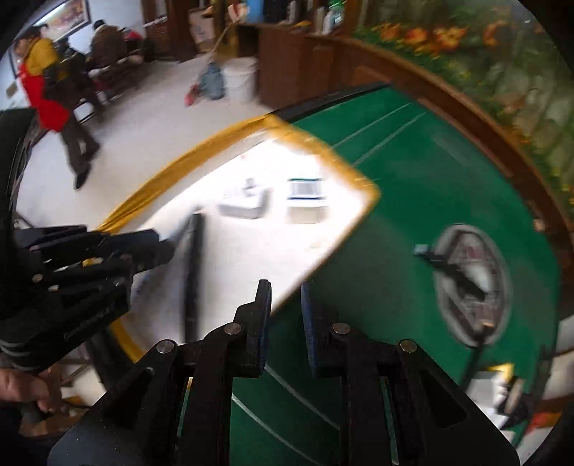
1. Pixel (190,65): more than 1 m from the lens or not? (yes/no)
Yes
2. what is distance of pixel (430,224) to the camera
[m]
0.261 m
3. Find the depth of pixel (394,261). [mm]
232 mm
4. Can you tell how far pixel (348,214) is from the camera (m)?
0.251 m
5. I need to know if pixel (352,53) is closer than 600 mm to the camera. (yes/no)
No
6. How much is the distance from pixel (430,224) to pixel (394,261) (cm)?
9.4 cm
